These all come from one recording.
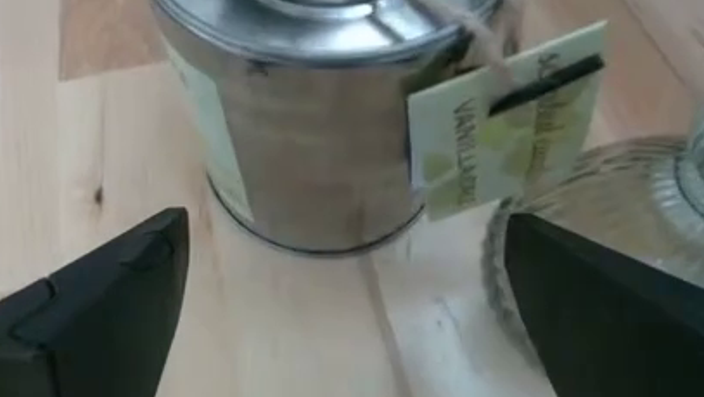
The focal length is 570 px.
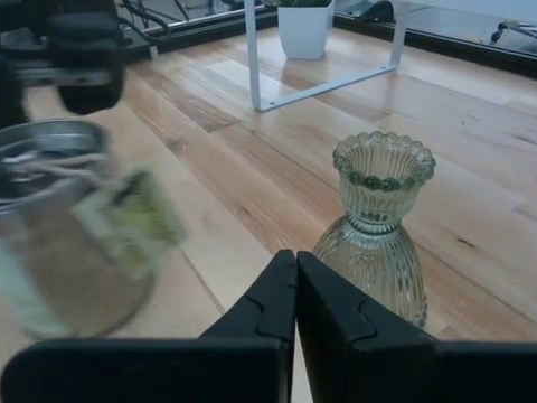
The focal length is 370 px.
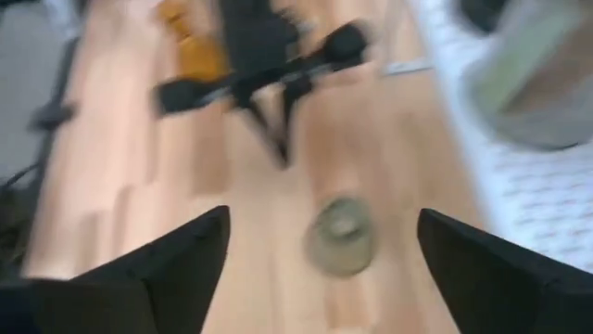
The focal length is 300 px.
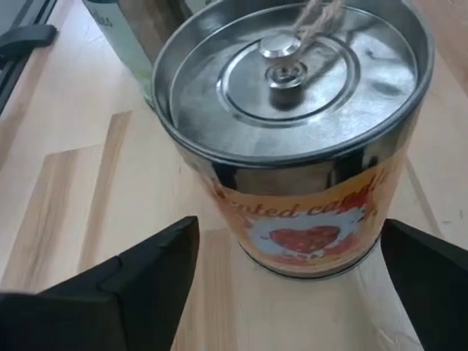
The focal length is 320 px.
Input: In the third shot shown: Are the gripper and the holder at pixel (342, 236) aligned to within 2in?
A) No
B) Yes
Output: A) No
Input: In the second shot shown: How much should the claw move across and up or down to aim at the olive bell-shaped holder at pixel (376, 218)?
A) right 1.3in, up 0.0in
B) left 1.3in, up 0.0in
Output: A) right 1.3in, up 0.0in
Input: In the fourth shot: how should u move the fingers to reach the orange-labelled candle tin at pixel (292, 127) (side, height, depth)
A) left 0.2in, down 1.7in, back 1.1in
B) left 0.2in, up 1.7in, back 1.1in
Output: B) left 0.2in, up 1.7in, back 1.1in
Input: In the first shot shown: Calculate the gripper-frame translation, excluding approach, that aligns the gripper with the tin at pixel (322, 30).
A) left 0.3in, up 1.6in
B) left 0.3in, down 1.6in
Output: A) left 0.3in, up 1.6in
